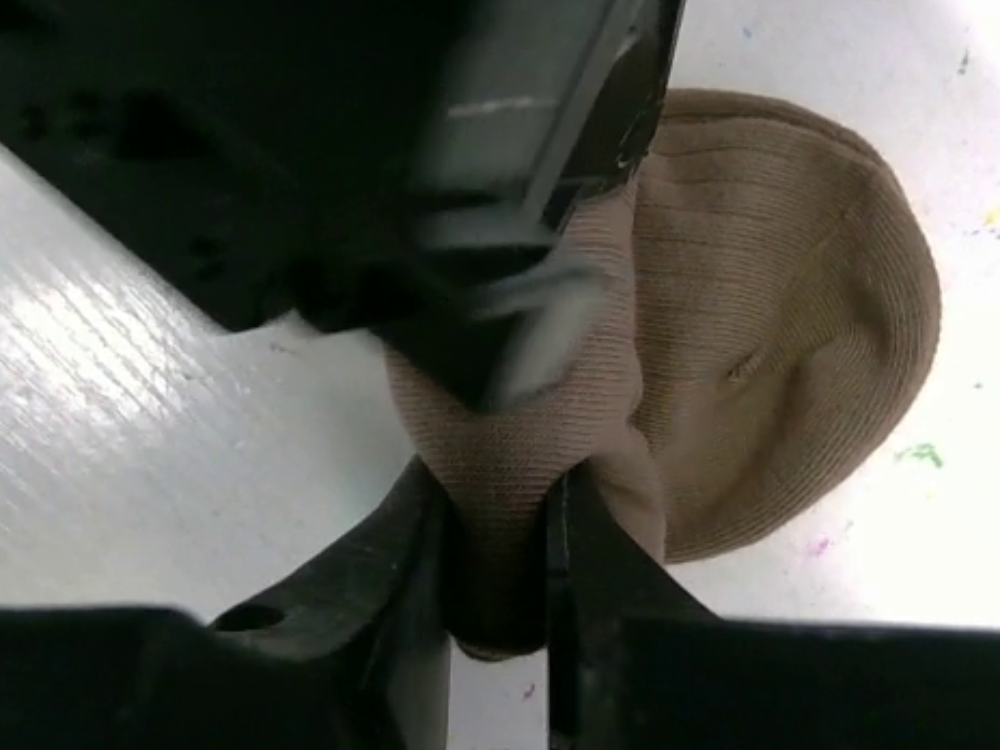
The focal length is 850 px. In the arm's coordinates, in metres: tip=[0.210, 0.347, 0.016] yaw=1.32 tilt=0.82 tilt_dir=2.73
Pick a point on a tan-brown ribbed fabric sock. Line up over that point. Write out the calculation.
Tan-brown ribbed fabric sock: pixel (783, 339)
Where the gripper would land: (504, 463)
Error right in the picture ≈ 0.051 m
Error up in the picture ≈ 0.021 m
Picture right, in the arm's axes = (cos(yaw), sin(yaw)) = (cos(1.32), sin(1.32)) = (0.248, 0.969)
Picture up, in the arm's axes = (-sin(yaw), cos(yaw)) = (-0.969, 0.248)
Move = error right × picture right + error up × picture up = 0.051 × (0.248, 0.969) + 0.021 × (-0.969, 0.248) = (-0.008, 0.055) m
New position = tip + move = (0.210, 0.347) + (-0.008, 0.055) = (0.202, 0.402) m
Length of the move = √((-0.008)² + 0.055²) = 0.056 m
Already lined up (within 0.02 m)? 0.056 ≥ 0.02, so no
